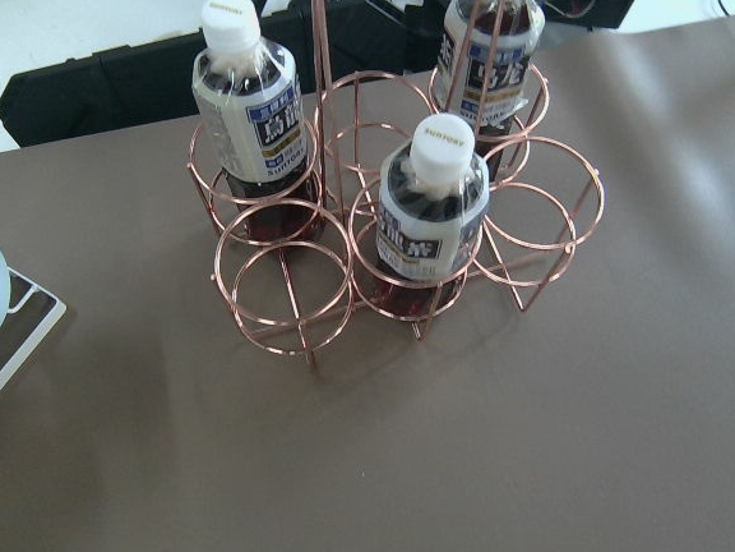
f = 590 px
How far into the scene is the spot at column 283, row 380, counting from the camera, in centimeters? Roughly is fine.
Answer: 45 cm
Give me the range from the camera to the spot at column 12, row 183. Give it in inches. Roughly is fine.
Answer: 20 in
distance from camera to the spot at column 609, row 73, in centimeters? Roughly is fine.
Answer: 57 cm
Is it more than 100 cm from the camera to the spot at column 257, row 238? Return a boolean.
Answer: False
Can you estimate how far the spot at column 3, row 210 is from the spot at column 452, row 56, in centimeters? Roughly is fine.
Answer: 38 cm
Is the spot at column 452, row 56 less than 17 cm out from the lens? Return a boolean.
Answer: False
